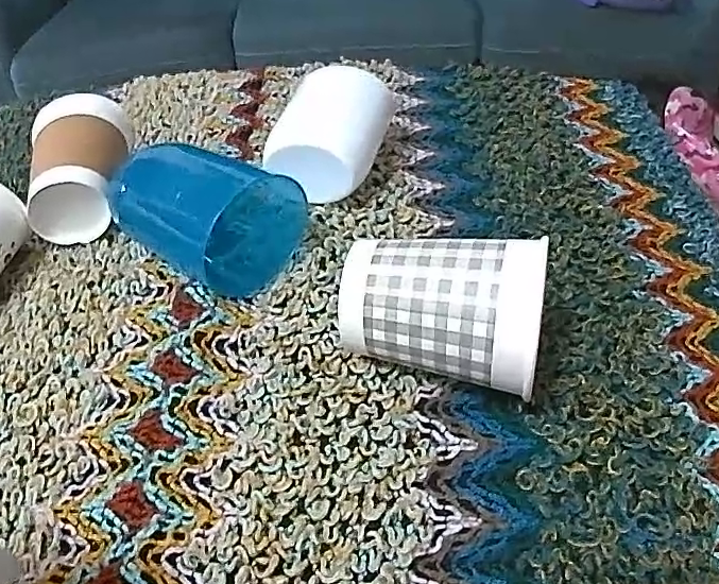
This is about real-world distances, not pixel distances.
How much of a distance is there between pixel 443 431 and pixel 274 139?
19.8cm

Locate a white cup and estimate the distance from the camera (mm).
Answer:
[326, 133], 368 mm

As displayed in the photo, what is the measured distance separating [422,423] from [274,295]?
0.11 metres

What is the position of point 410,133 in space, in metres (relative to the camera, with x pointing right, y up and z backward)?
(0.037, 0.114, -0.460)

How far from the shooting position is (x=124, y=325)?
32.9cm

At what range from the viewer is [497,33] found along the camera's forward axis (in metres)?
1.41

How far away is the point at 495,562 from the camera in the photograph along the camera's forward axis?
9.18 inches

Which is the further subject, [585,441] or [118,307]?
[118,307]

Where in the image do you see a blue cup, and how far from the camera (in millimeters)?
(208, 210), 303 millimeters

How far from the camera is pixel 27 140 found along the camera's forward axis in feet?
1.61

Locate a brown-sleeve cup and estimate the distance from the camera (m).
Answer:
[76, 164], 0.353 m

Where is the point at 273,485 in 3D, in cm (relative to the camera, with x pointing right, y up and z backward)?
(-3.5, -7.9, -25.8)

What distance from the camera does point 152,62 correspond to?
1.45 m

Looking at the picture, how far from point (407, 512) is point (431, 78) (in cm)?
38.5

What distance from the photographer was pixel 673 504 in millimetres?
247

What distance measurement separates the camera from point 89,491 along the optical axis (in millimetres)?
258

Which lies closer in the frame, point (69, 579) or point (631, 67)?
point (69, 579)

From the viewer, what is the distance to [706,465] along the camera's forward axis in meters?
0.26

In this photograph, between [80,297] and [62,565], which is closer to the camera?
[62,565]

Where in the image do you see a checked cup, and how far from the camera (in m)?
[444,313], 0.257 m

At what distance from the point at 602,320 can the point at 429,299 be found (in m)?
0.12
